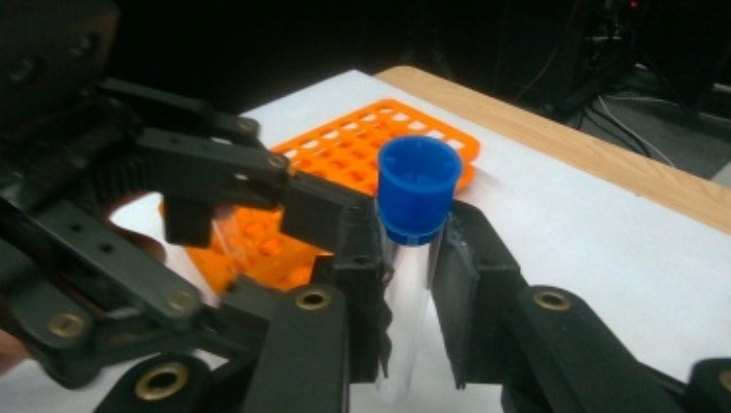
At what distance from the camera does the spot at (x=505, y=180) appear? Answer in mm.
396mm
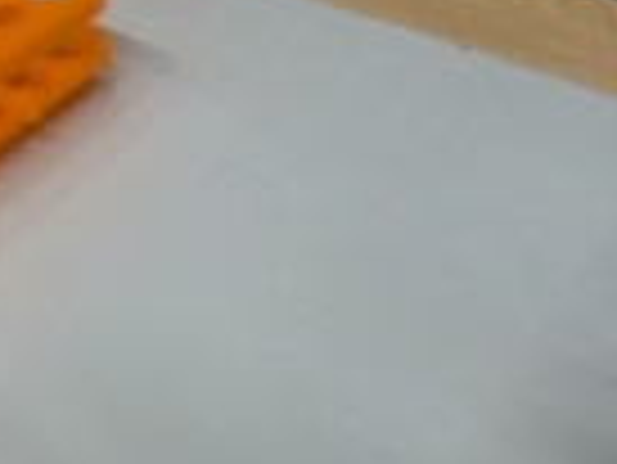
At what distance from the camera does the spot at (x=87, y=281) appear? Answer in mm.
318mm
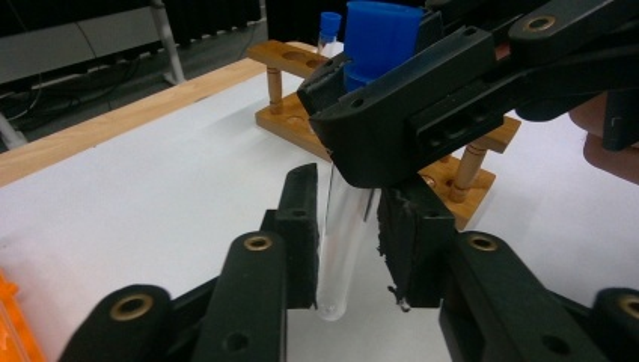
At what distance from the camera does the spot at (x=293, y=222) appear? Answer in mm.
73mm
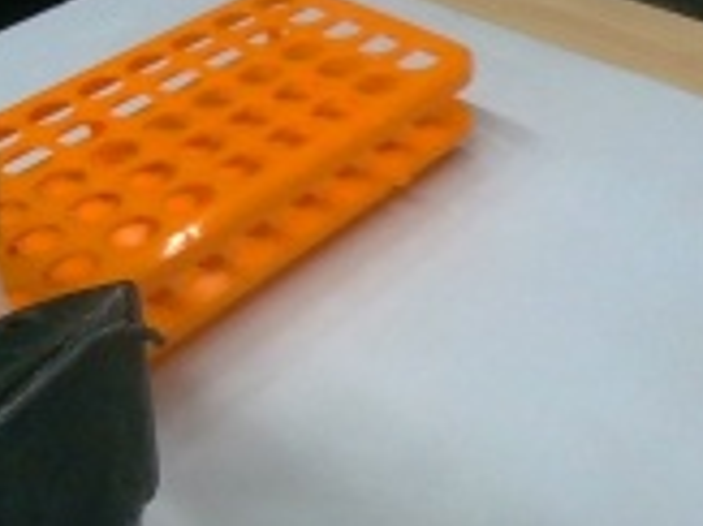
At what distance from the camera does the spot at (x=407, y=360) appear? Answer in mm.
323mm
